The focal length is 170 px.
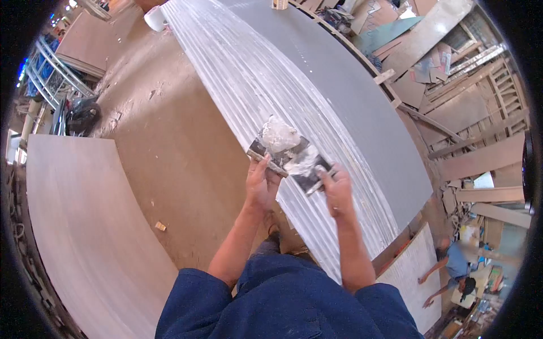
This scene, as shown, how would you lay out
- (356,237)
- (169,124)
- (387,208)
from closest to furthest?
(356,237), (387,208), (169,124)

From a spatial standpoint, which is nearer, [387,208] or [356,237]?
[356,237]

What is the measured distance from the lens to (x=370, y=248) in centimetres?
60.8

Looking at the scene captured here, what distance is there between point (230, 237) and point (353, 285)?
323 millimetres

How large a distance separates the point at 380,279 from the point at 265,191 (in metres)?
1.370

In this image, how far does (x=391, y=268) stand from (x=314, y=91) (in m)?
1.427

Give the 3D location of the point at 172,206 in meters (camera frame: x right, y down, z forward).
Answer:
(-0.872, 0.315, 1.330)

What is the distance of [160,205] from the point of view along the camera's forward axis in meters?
1.306

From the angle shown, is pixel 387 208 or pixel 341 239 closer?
pixel 341 239

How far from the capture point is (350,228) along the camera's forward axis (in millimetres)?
334

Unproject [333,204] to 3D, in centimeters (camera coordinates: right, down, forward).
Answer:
(12.9, 7.1, 34.3)

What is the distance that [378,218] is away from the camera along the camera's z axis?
0.622m

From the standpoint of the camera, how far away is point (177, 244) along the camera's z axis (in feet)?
4.233

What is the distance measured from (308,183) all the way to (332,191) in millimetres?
61

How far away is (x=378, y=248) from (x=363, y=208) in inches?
8.35

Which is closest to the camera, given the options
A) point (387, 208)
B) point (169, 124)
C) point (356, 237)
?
point (356, 237)

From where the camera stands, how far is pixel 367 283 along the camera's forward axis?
31.4cm

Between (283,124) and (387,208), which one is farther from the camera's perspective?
(387,208)

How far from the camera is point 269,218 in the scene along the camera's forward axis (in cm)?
131.8

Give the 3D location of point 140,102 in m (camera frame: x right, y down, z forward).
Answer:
(-1.486, -0.770, 1.448)

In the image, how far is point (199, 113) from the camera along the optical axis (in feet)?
4.812

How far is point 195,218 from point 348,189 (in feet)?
4.430

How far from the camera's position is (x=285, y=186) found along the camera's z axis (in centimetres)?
62.4
